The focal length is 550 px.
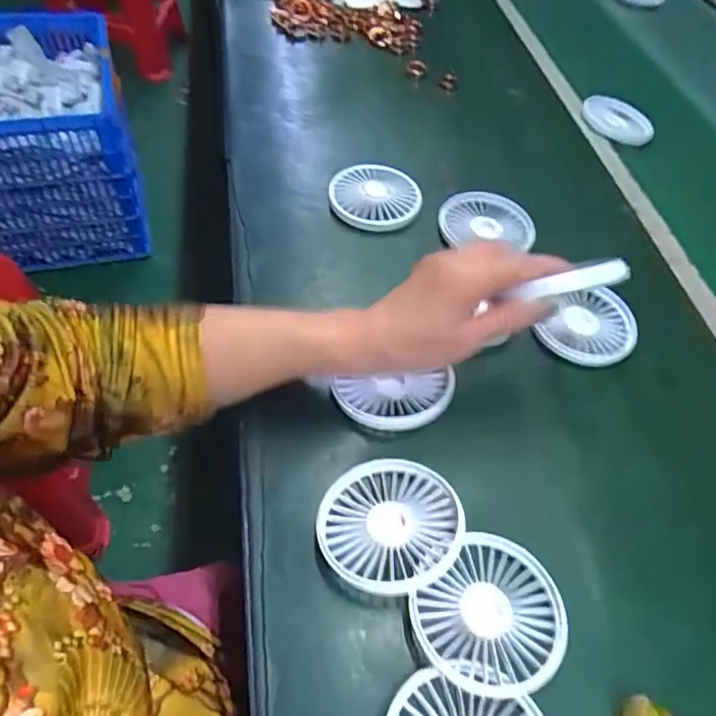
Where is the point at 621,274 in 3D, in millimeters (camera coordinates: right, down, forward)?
(160, -51, 331)

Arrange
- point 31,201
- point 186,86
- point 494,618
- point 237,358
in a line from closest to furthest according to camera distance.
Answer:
point 494,618, point 237,358, point 31,201, point 186,86

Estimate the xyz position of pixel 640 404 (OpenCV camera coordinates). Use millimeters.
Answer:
(221, 36, 425)

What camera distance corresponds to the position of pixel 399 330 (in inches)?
13.13

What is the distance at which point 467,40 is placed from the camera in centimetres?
63.0

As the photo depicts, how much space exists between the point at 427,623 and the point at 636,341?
29.2 cm

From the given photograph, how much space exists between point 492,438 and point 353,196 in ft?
0.873

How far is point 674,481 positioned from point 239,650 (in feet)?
1.226

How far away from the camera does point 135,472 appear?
3.577 ft

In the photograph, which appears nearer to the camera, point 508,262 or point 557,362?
point 508,262

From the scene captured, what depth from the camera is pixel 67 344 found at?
0.332m

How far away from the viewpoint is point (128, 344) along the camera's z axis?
1.165ft

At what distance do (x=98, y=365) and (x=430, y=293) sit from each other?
0.208m

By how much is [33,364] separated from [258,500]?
0.515ft

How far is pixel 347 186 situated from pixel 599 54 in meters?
0.818

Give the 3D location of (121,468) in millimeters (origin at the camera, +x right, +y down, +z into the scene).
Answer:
(-453, 213, 1085)

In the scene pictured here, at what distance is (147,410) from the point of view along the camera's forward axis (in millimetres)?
367

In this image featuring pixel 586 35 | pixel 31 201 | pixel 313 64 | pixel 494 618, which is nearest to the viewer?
pixel 494 618

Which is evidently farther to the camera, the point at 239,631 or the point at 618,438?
the point at 239,631

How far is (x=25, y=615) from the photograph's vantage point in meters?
0.230

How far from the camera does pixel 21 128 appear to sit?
101.6 cm

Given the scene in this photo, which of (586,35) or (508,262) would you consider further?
(586,35)

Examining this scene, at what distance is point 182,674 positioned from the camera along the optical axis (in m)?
0.341
